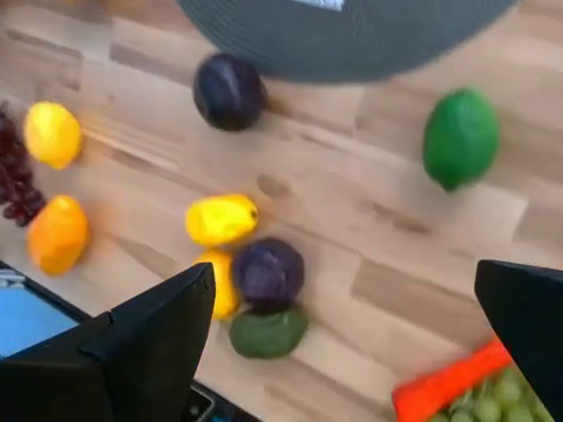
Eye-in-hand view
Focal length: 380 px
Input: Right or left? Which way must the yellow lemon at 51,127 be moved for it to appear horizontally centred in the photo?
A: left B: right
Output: B
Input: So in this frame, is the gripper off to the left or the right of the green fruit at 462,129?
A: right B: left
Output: B
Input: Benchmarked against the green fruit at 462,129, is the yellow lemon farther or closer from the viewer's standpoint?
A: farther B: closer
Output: A
